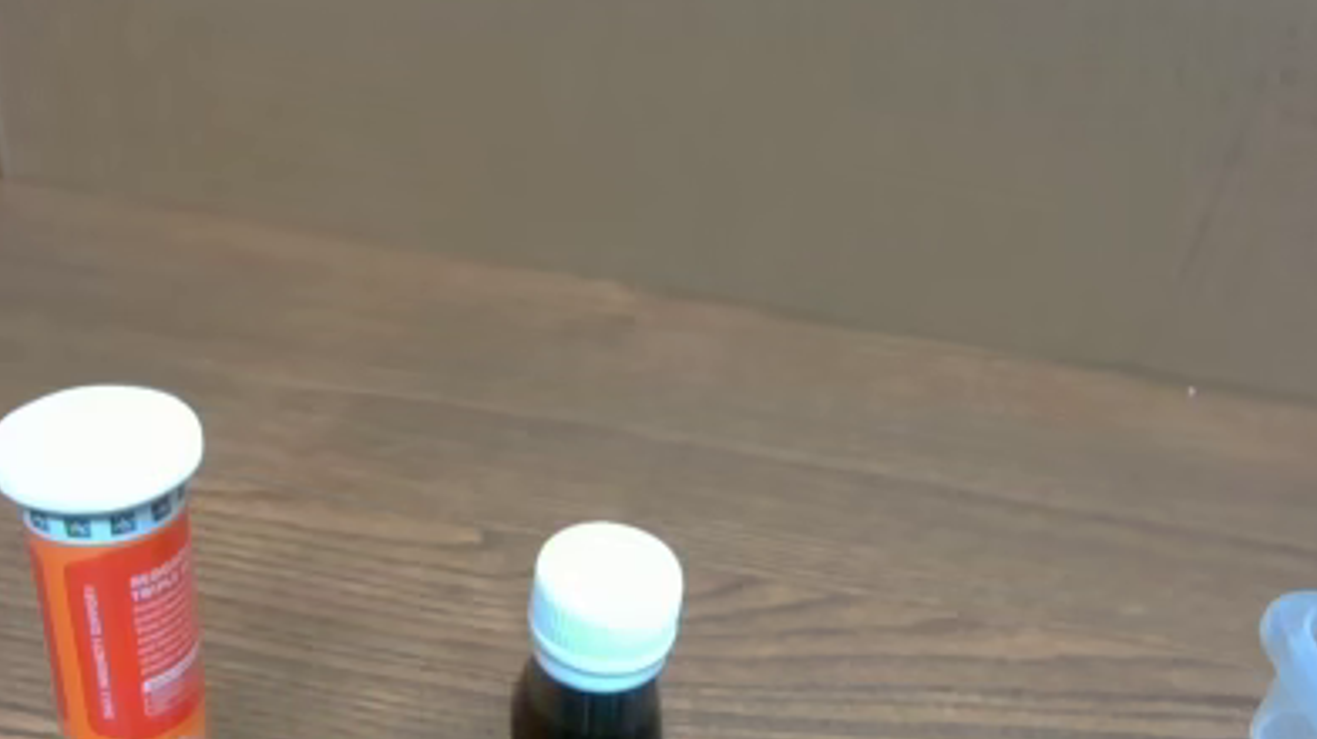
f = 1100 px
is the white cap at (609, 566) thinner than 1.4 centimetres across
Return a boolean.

False

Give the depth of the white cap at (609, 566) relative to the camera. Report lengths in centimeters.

21.4 centimetres

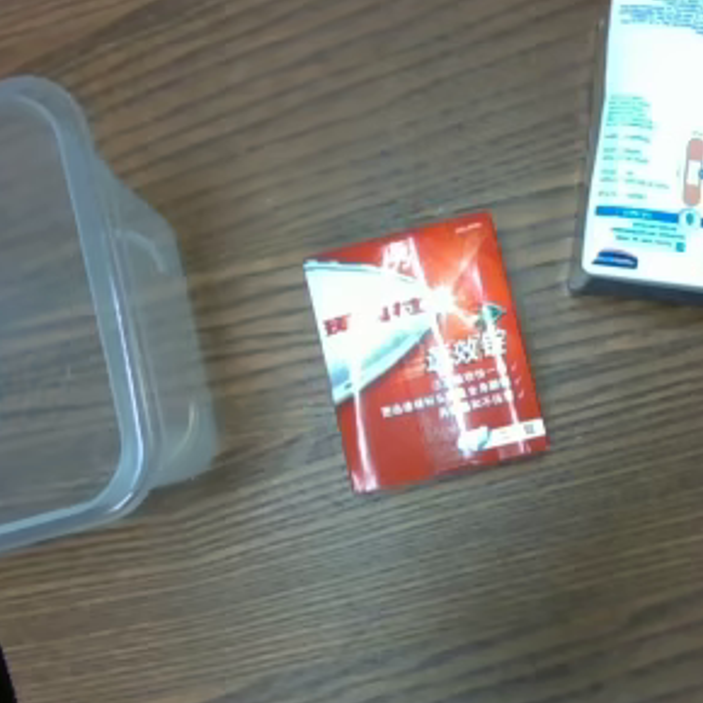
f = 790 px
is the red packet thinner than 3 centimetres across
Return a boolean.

False

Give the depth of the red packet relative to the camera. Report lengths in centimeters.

27.8 centimetres

